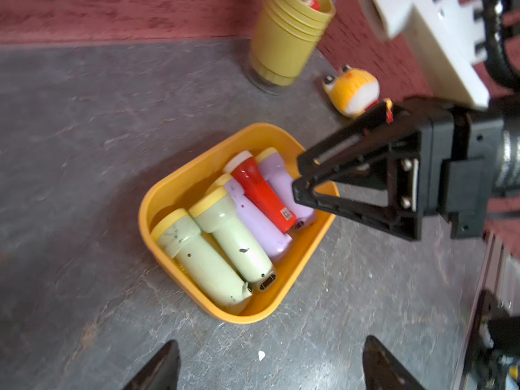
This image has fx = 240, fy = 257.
Give the lateral move that would center the gripper on the orange tray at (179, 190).
Answer: 4.1 in left
Along the approach direction, how far is the orange tray past the fingertips?
Answer: 7.5 in
